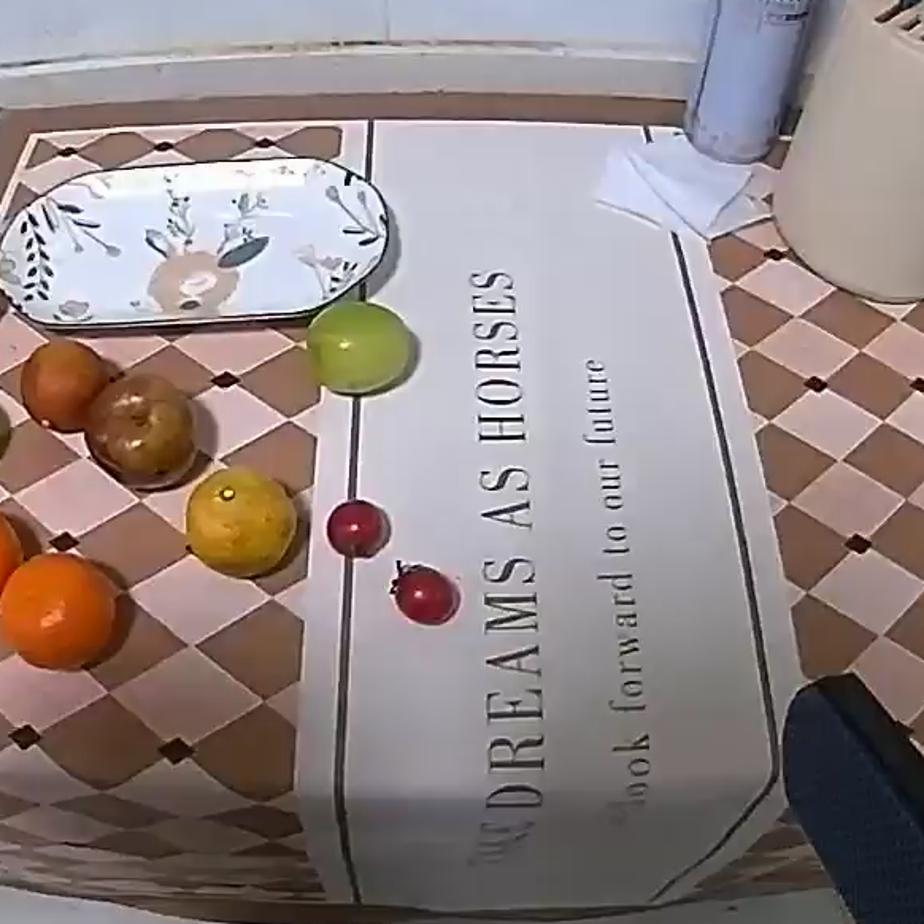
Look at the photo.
Q: Considering only width, is the yellow lemon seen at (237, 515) too wide to pass between fingers opened to 4.4 cm?
A: Yes.
Q: Can you tell me if the green apple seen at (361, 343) is narrow enough for a gripper that opens to 3.9 cm?
A: No.
Q: In screen terms, is the green apple up or down from the yellow lemon?
A: Up.
Q: Does the yellow lemon have to move left or right to be centred horizontally in the picture?
A: Right.
